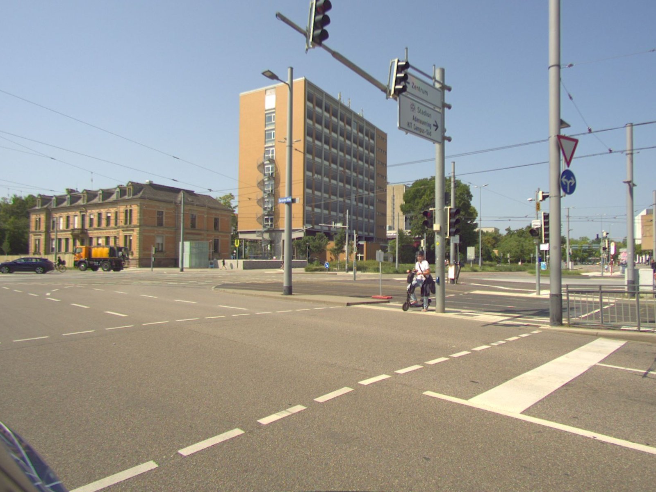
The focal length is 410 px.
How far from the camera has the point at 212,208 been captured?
79246 millimetres

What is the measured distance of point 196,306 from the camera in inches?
501

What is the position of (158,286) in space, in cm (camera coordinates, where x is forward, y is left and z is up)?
(2433, 987, -229)

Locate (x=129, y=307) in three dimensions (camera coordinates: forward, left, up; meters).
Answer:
(12.31, 5.83, -1.76)

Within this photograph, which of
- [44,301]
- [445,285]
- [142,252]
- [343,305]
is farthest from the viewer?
[142,252]

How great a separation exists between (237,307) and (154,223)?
2469 inches

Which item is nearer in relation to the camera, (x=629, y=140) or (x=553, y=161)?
(x=553, y=161)

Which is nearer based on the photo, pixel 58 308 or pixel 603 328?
pixel 603 328

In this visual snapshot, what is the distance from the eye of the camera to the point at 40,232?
269 feet

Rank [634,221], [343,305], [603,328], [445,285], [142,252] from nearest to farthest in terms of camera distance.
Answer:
[603,328] → [445,285] → [343,305] → [634,221] → [142,252]

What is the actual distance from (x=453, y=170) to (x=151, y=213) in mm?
56292

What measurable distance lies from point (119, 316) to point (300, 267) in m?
62.0

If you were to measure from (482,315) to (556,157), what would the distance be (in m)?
4.47

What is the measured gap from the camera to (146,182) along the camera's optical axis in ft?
243

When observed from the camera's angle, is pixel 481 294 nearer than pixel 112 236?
Yes

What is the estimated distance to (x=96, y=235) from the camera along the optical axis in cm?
7389

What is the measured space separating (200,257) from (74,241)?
3022 cm

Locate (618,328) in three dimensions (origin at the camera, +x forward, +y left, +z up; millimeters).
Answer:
(8488, -6204, -1717)

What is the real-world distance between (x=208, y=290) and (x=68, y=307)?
366 inches

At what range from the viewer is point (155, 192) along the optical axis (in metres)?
71.2

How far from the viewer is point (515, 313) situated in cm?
1216

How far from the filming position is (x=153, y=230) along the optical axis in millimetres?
68630

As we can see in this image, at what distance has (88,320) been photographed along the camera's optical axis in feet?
31.1
